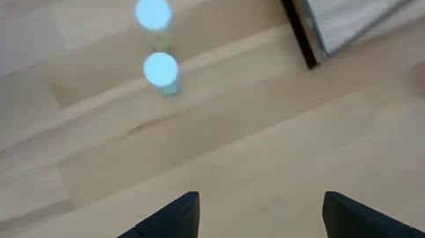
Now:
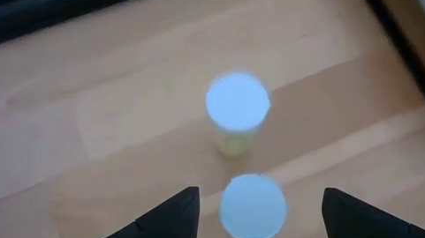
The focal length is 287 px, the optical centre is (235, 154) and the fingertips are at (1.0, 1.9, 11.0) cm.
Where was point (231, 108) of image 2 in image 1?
[150, 17]
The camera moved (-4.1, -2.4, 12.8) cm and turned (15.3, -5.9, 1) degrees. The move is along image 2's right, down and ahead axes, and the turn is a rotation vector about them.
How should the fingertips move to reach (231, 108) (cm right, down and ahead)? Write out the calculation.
Same point in image 1: (150, 17)
Lens distortion: small
Without the rotation = (150, 17) rotated by (-15.3, 5.9, -1) degrees = (185, 105)
Disparity in x = 185 - 231 = -46 px
Pixels from centre = 185 - 235 = -50 px
Depth = (focal length * move right - pixels from centre * move ahead) / disparity = (287 * (-4.1) - (-50) * 12.8) / (-46) = (-1176.7 - (-640)) / (-46) = -536.7 / (-46) = 11.7 cm
Right of the camera = (x - centre x) * depth / focal length = (231 - 235) * 11.7 / 287 = -0.2 cm
Down from the camera = (y - centre y) * depth / focal length = (108 - 154) * 11.7 / 287 = -1.9 cm
From the fingertips = (right, down, depth) - fingertips = (-0.2, -1.9, 11.7) - (1.0, 1.9, 11.0) = (-1.2, -3.8, 0.7) cm
Between the fingers? no
